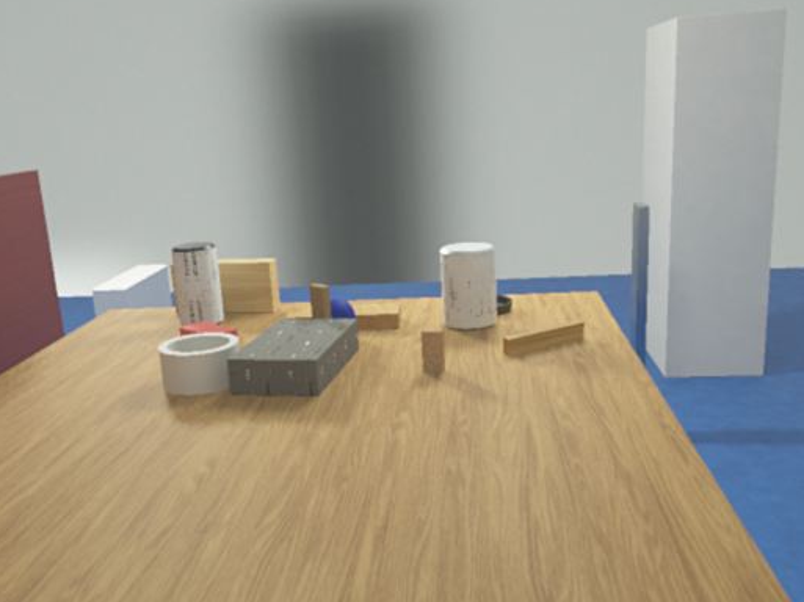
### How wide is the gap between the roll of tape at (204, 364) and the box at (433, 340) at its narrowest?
~9in

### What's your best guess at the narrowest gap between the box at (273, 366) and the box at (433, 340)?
~4in

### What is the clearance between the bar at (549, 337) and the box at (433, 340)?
~3in

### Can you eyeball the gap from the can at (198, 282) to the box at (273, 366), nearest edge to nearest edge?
~8in

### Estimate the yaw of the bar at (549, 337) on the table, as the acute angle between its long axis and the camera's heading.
~58°

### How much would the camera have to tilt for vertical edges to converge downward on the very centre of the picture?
~77°

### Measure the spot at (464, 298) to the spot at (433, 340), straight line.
~7in

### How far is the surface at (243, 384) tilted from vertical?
~0°

